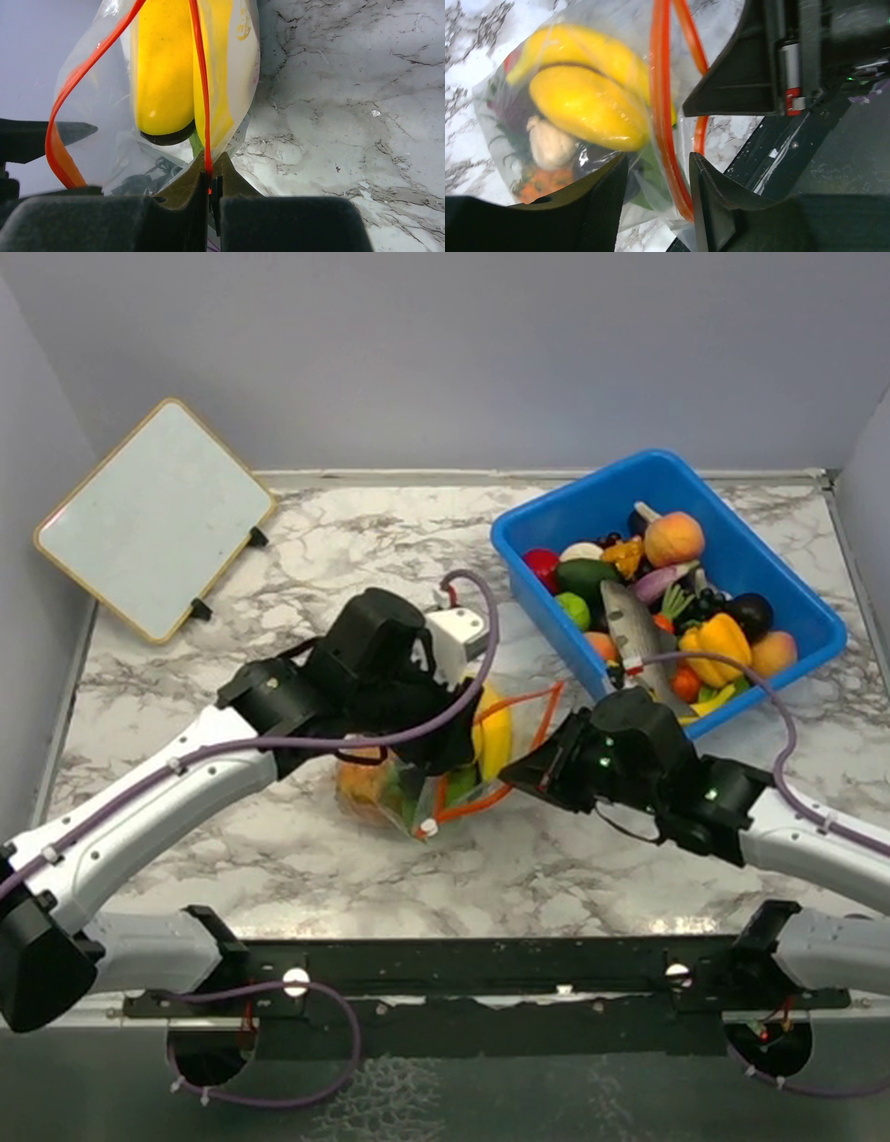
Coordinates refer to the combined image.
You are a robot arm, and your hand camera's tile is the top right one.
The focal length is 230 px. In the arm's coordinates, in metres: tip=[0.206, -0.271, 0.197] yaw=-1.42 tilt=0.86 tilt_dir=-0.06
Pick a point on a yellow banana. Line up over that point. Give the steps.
Yellow banana: at (586, 100)
Spot straight below the gripper: (642, 145)
Error right in the picture ≈ -0.051 m
Error up in the picture ≈ 0.042 m
Picture right, in the arm's axes = (cos(yaw), sin(yaw)) = (cos(-1.42), sin(-1.42)) = (0.150, -0.989)
Picture up, in the arm's axes = (-sin(yaw), cos(yaw)) = (0.989, 0.150)
Move = error right × picture right + error up × picture up = -0.051 × (0.150, -0.989) + 0.042 × (0.989, 0.150) = (0.034, 0.057) m
Goal = tip + move = (0.206, -0.271) + (0.034, 0.057) = (0.240, -0.214) m
Length of the move = √(0.034² + 0.057²) = 0.066 m
Lined up before the move (within 0.02 m)? 0.066 ≥ 0.02, so no
